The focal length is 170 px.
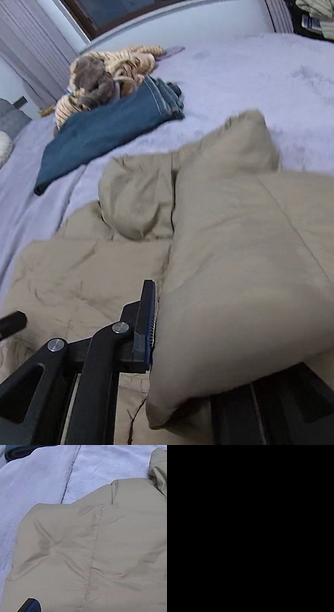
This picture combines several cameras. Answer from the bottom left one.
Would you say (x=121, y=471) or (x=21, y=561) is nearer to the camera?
(x=21, y=561)

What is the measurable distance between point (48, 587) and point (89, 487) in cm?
17.6

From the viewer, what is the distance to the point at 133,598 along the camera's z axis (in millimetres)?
146

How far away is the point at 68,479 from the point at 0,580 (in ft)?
0.648

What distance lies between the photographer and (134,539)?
0.590 feet

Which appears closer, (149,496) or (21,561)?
(21,561)

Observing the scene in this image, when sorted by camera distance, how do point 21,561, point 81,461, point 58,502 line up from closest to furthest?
point 21,561 < point 58,502 < point 81,461

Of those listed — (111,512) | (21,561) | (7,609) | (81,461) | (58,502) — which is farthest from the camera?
(81,461)

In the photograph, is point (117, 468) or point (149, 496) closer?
point (149, 496)

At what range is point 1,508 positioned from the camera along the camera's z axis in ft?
0.842

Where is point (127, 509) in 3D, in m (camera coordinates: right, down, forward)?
(0.053, -0.024, 0.206)

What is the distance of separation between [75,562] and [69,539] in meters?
0.026

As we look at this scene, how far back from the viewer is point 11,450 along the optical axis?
0.346m

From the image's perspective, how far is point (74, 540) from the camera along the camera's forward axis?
18.1cm

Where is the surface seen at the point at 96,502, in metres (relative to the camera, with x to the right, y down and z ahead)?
(0.016, -0.034, 0.222)

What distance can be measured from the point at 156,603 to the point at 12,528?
20.9 centimetres

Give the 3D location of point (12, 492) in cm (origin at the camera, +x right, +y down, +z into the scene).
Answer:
(-12.2, -6.4, 27.5)

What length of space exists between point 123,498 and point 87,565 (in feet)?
0.329

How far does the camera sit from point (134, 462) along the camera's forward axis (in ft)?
0.999

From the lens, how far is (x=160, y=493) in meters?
0.213

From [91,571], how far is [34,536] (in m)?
0.080

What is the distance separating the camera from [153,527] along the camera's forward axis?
0.187 meters

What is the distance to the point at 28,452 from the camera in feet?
1.160
